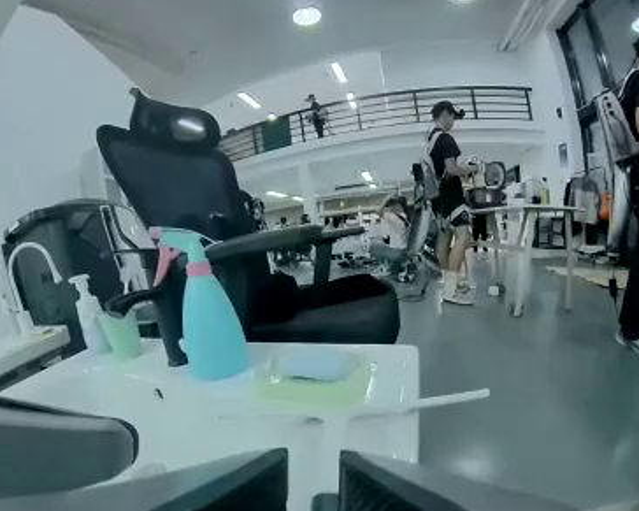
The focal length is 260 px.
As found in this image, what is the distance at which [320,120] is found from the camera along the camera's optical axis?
18.113 feet

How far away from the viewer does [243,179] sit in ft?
20.03

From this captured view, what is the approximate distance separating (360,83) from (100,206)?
18.284 ft

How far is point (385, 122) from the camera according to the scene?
17.329 feet

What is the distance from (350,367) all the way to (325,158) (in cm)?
569.9

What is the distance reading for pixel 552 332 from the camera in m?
1.25

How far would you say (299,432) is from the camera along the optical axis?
0.19 m

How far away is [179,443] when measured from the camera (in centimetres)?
19.8

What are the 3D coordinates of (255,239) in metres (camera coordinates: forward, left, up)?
(0.350, 0.084, 0.022)

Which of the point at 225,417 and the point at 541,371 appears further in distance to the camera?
the point at 541,371

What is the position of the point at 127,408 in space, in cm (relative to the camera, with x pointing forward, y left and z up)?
(27.2, 26.7, -19.2)

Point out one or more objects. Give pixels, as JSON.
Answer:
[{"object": "squeegee", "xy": [453, 397]}]

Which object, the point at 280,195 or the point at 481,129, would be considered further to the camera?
the point at 280,195

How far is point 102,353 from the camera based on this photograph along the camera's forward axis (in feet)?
1.42

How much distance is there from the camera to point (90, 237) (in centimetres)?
112.9

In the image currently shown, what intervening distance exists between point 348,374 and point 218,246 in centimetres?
22.5

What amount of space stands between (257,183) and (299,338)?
19.827 ft

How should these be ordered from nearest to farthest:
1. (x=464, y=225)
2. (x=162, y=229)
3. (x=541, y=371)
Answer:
(x=162, y=229)
(x=541, y=371)
(x=464, y=225)
